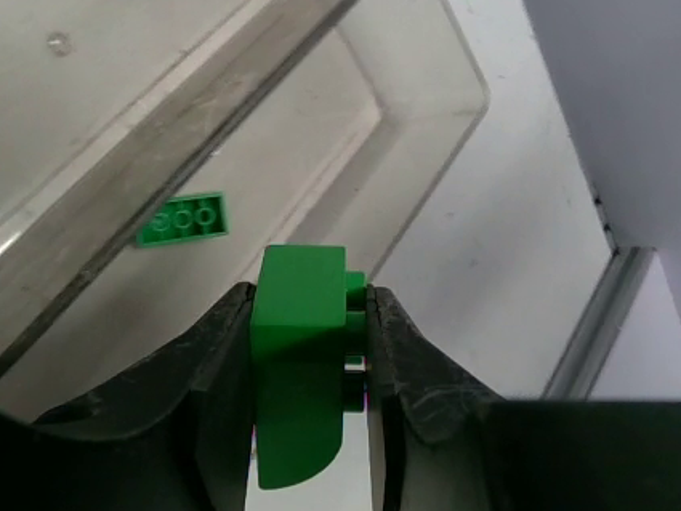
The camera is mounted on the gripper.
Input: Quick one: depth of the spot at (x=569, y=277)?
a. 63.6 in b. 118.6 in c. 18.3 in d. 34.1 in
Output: c.
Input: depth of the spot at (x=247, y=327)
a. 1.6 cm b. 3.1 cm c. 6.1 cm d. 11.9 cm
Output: d.
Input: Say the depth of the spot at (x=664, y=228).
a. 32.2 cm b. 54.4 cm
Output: b.
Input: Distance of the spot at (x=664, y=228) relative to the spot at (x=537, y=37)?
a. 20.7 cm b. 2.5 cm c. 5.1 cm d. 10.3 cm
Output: a.
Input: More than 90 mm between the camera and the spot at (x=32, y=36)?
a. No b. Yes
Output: b.
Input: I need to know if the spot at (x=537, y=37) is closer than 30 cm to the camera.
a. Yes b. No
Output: b.
